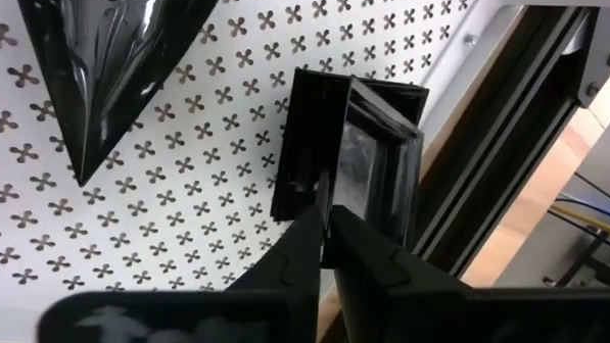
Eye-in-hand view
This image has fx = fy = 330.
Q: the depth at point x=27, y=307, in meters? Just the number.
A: 0.125
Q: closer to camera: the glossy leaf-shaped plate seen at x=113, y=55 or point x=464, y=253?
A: glossy leaf-shaped plate seen at x=113, y=55
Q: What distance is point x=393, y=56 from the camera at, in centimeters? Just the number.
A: 15.4
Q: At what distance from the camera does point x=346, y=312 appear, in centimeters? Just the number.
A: 8.7
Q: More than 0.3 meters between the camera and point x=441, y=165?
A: nope
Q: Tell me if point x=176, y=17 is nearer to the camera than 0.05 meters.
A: nope
